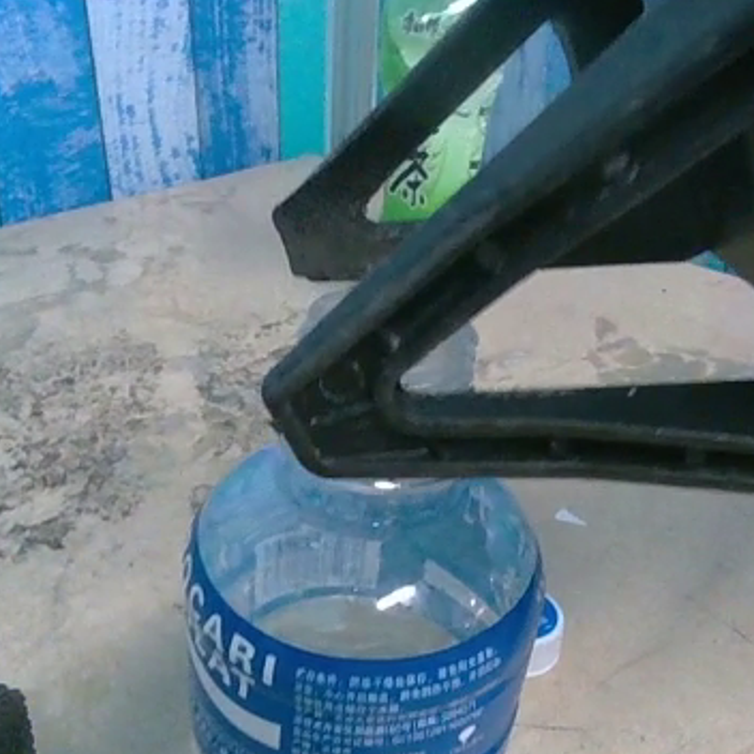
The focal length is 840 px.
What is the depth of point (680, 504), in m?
0.362
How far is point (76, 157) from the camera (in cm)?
64.0
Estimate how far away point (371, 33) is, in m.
0.787
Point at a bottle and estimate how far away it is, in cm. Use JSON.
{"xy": [365, 611], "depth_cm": 12.9}
